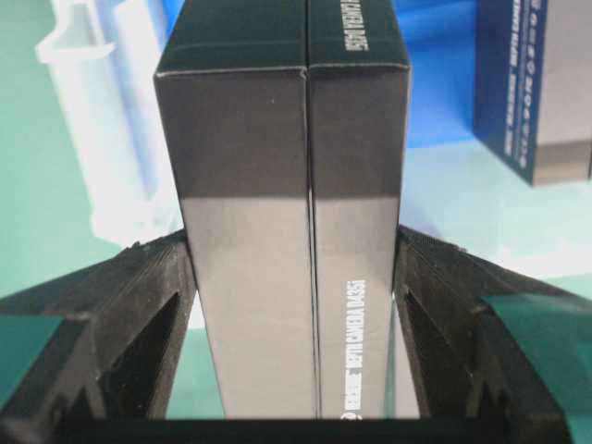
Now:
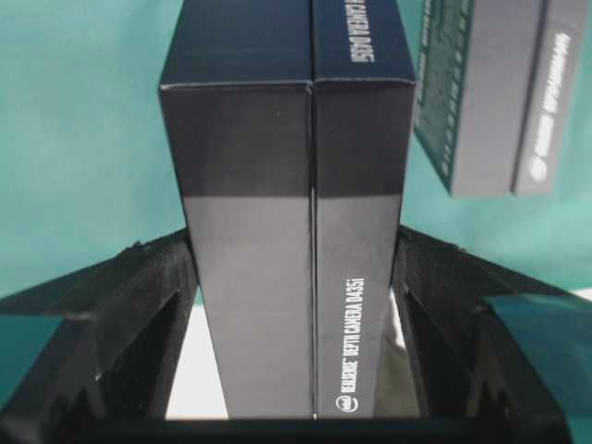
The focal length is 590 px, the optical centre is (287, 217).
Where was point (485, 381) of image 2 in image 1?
on the gripper
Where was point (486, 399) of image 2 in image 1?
on the gripper
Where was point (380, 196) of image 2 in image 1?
moved
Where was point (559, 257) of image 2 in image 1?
out of view
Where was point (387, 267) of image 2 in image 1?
moved
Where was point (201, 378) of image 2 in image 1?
out of view
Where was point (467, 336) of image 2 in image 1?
on the gripper
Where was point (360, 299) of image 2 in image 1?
moved
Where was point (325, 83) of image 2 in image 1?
moved
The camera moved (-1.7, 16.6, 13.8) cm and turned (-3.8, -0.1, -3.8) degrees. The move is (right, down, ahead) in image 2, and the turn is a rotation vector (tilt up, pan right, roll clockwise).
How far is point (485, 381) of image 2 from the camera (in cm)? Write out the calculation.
In image 1: it moves with the camera, so can't triangulate
Depth by eye ~ 10.3 cm
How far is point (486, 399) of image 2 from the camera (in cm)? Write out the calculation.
In image 1: it moves with the camera, so can't triangulate
Depth by eye ~ 10.3 cm
